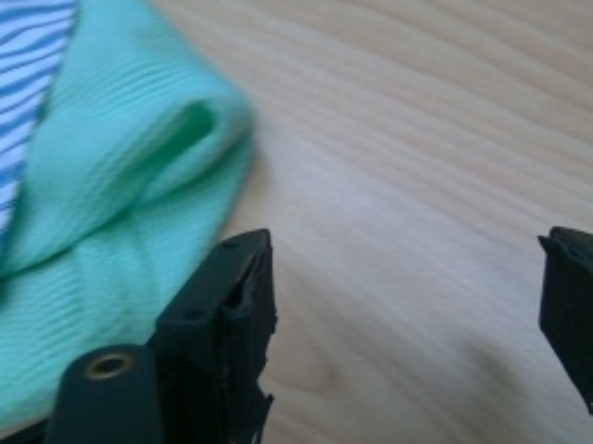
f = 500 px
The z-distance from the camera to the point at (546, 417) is 11 centimeters.
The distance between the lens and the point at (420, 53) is 17 centimeters.
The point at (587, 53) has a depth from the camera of 16 centimeters.
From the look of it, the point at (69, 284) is 13 centimeters from the camera.
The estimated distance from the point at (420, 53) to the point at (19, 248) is 13 centimeters.
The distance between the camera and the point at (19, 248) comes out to 13 centimeters.
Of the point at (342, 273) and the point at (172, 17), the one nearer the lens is the point at (342, 273).
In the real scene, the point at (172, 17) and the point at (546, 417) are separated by 18 centimeters, point to point.
